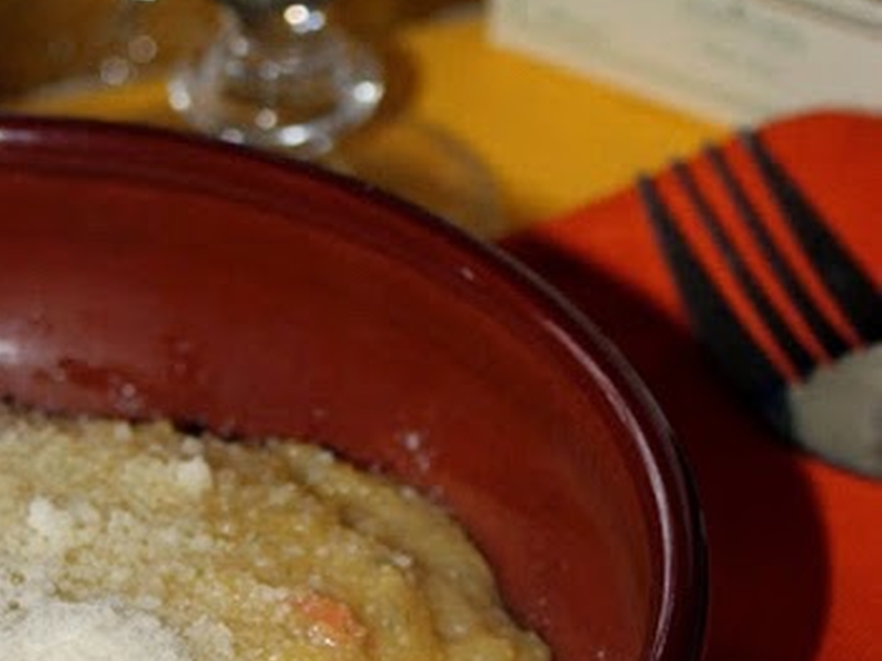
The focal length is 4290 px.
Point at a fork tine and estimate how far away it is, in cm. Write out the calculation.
Position in the image: (712, 310)
Edge pixels: (639, 179), (772, 413)
Size in the image = sqrt((772 - 639)^2 + (413 - 179)^2) = 269 px
Physical size ≈ 4.3 cm
Distance = focal length * physical size / size in the image = 4290 * 4.3 / 269 = 68.6 cm
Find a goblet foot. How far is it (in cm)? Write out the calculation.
Position in the image: (280, 89)
Edge pixels: (169, 91), (383, 86)
Size in the image = sqrt((383 - 169)^2 + (91 - 86)^2) = 214 px
Physical size ≈ 3.9 cm
Distance = focal length * physical size / size in the image = 4290 * 3.9 / 214 = 78.2 cm
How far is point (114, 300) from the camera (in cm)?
64.8
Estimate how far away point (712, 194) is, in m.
0.711
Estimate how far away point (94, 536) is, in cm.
60.2
